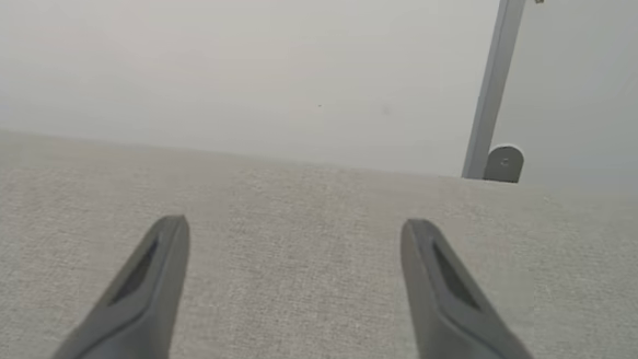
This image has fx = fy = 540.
How far away does the spot at pixel (105,154) sit from the point where this was shot (mm)?
396 millimetres

is the spot at pixel (217,278) more distant from the lens than the spot at pixel (359,93)
Return a boolean.
false

Distance, the spot at pixel (359,93) to the spot at pixel (105,154) (mm)?
284 millimetres

Can you estimate how far the spot at pixel (236,23) is from the spot at pixel (125,188) (mm)?
259 millimetres

At what distance from the camera does the spot at pixel (236,23) appear (mm)?
549 millimetres

How far does the camera sit from the spot at pixel (125,188) (mm)?
357 millimetres

In terms of distance from the camera, does the spot at pixel (408,70) exceed the spot at pixel (594,274)? Return a boolean.
true

